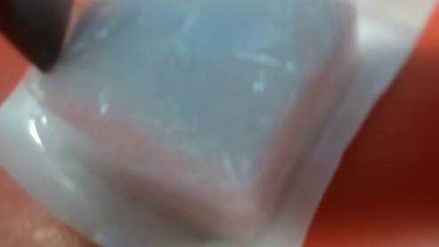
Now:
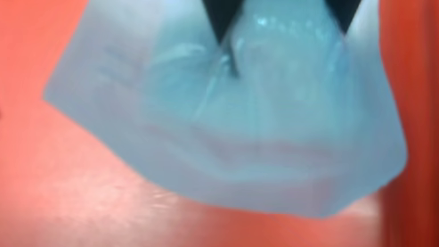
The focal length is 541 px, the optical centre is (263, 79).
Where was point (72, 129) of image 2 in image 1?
out of view
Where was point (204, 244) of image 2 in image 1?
out of view
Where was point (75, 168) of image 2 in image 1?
out of view
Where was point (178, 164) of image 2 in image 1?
out of view
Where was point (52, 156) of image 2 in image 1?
out of view
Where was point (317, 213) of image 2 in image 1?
out of view
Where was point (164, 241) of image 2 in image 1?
out of view
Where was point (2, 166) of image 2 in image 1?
out of view
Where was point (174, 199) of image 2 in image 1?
out of view
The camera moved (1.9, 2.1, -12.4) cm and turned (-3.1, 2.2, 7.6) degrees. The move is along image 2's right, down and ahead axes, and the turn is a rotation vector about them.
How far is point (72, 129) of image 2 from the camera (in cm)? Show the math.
In image 1: out of view, so can't triangulate
Depth by eye ~ 22.9 cm
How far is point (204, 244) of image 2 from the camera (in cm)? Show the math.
In image 1: out of view, so can't triangulate
Depth by eye ~ 20.5 cm
